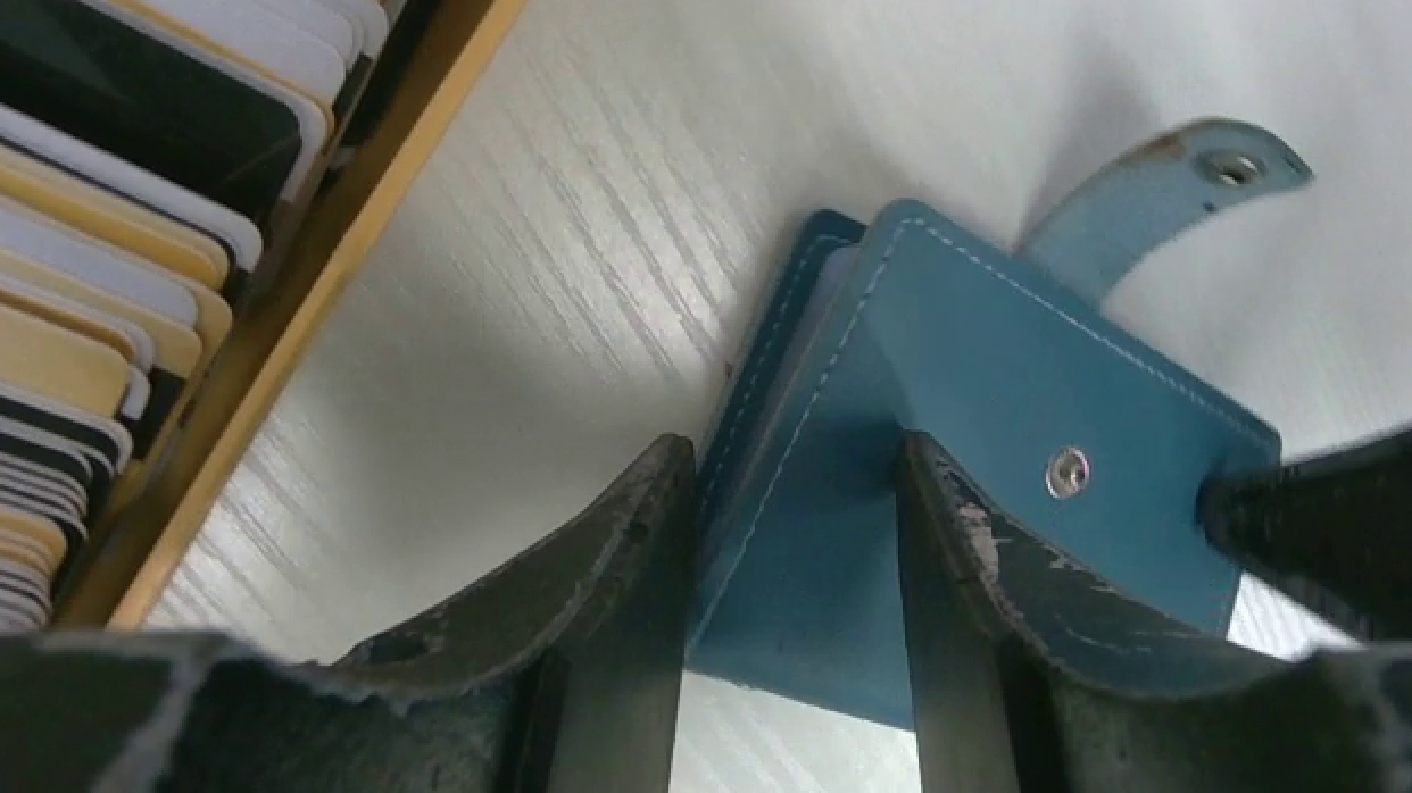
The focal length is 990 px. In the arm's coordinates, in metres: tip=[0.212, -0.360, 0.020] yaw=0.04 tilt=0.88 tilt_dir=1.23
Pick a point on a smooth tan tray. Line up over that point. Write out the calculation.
Smooth tan tray: at (144, 535)
Going straight down, the gripper lands at: (794, 455)
Offset right in the image: about -0.079 m
Offset up in the image: about 0.004 m
Image right, in the arm's axes = (cos(yaw), sin(yaw)) = (cos(0.04), sin(0.04)) = (0.999, 0.040)
Image up, in the arm's axes = (-sin(yaw), cos(yaw)) = (-0.040, 0.999)
Move = offset right * image right + offset up * image up = -0.079 * (0.999, 0.040) + 0.004 * (-0.040, 0.999) = (-0.079, 0.001) m
Goal = tip + move = (0.212, -0.360) + (-0.079, 0.001) = (0.133, -0.359) m
Length of the move = sqrt((-0.079)^2 + 0.001^2) = 0.079 m
Already lined up (within 0.02 m)? 0.079 >= 0.02, so no
